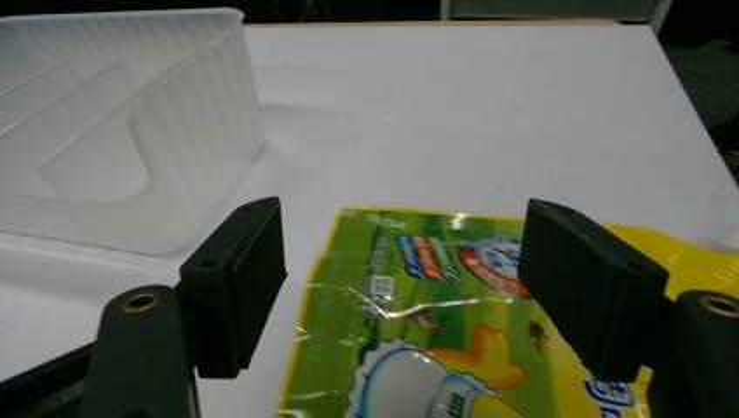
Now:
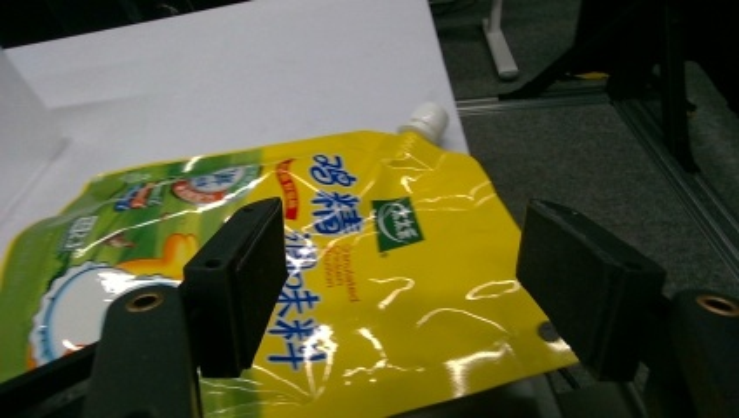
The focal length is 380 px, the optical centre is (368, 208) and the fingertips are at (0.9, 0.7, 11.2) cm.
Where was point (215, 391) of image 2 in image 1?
out of view
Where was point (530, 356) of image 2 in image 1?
out of view
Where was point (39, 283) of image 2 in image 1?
[349, 351]
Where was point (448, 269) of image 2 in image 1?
out of view
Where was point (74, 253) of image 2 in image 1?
[380, 322]
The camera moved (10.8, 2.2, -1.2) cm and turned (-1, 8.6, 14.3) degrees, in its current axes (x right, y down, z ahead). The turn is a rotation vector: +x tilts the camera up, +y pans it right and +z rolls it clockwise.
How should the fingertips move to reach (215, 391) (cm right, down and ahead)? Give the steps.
Match in image 1: out of view, so can't triangulate
Depth by eye ≈ 12.9 cm
Right of the camera = (x − centre x) × depth / focal length = (215 − 368) × 12.9 / 380 = -5.2 cm
Down from the camera = (y − centre y) × depth / focal length = (391 − 208) × 12.9 / 380 = 6.2 cm
From the fingertips = (right, down, depth) − fingertips = (-5.2, 6.2, 12.9) − (0.9, 0.7, 11.2) = (-6.1, 5.5, 1.7) cm
Is that point where the fingertips would close? no
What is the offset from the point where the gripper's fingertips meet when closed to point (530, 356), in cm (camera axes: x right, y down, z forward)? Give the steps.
Match in image 1: out of view, so can't triangulate
Depth by eye ≈ 12.1 cm
Right of the camera = (x − centre x) × depth / focal length = (530 − 368) × 12.1 / 380 = 5.2 cm
Down from the camera = (y − centre y) × depth / focal length = (356 − 208) × 12.1 / 380 = 4.7 cm
From the fingertips = (right, down, depth) − fingertips = (5.2, 4.7, 12.1) − (0.9, 0.7, 11.2) = (4.3, 4.0, 0.9) cm
Is that point where the fingertips would close? no
